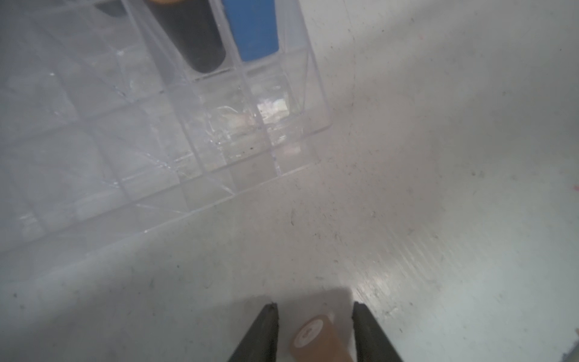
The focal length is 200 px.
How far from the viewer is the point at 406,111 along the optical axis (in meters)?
0.118

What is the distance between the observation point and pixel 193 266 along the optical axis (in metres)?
0.098

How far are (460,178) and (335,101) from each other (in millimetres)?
81

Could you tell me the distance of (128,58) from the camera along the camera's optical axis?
0.326 ft

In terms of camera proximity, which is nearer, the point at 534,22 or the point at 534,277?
the point at 534,277

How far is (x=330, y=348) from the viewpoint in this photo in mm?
88

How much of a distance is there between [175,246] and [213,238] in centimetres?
1.8

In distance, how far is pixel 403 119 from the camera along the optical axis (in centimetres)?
11.7

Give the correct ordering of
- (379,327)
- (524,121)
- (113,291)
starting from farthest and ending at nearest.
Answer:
(524,121), (113,291), (379,327)

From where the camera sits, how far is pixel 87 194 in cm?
9.6

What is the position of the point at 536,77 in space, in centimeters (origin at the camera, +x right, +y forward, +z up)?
(14.4, 12.8, 7.0)

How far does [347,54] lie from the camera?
0.119 meters

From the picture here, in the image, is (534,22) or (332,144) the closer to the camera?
(332,144)

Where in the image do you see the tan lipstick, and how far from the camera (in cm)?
(315, 340), 9.0 cm

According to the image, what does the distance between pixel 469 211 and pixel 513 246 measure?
3.0cm

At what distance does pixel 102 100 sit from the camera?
9.7 centimetres

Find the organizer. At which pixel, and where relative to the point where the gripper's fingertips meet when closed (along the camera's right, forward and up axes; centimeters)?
[201, 187], offset (-5.3, 0.6, 5.3)

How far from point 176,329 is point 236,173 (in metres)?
0.074

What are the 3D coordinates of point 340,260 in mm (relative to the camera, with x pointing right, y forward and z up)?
(17, 104, -31)

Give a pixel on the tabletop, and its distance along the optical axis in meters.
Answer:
(439, 187), 0.113 meters
